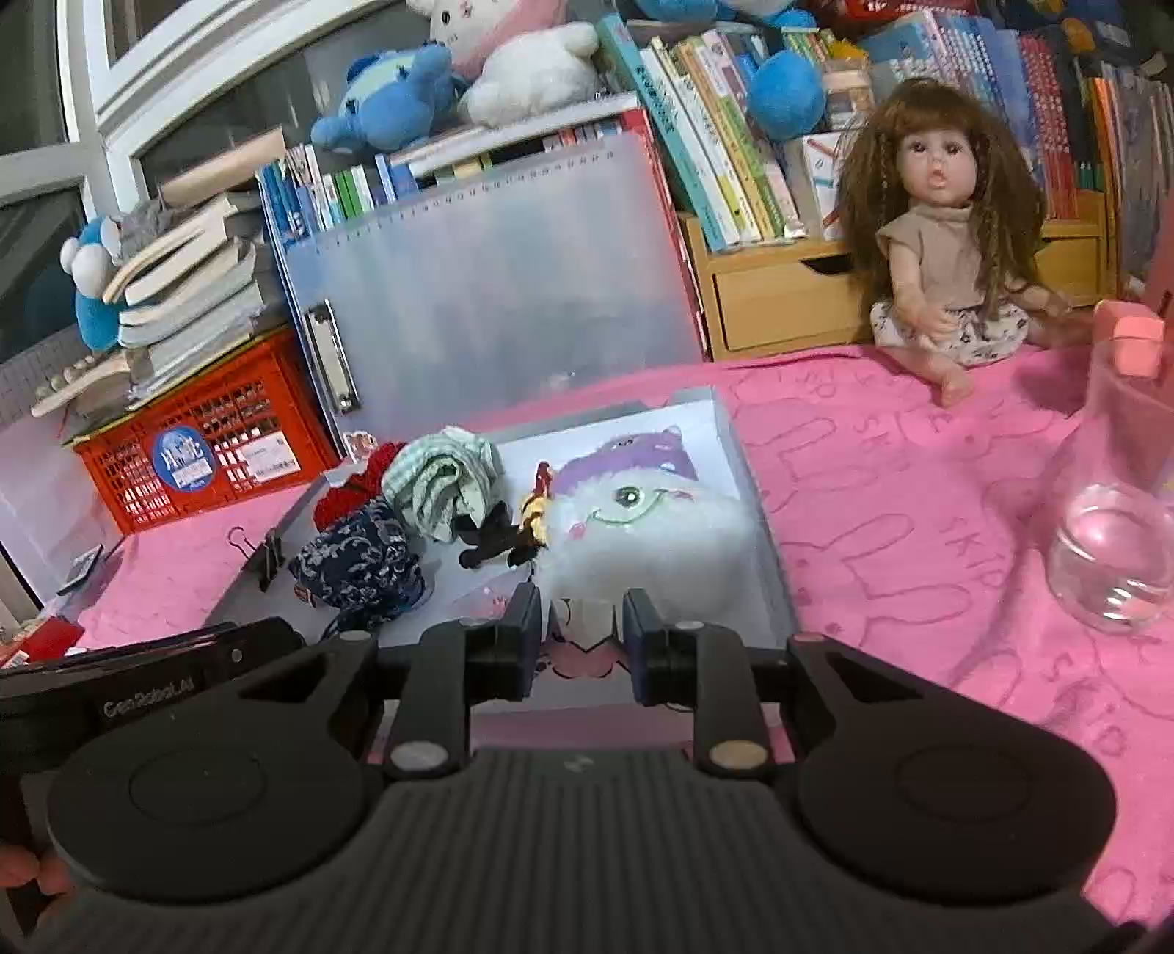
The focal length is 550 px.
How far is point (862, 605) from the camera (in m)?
0.20
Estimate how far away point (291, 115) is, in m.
0.59
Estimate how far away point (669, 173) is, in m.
0.45
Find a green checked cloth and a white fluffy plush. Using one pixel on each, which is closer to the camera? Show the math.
Green checked cloth: at (446, 475), depth ≈ 30.5 cm
White fluffy plush: at (532, 74), depth ≈ 40.5 cm
Compare the depths: 30.5 < 40.5
Closer: green checked cloth
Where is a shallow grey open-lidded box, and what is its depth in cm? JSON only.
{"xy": [540, 435], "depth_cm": 37.5}
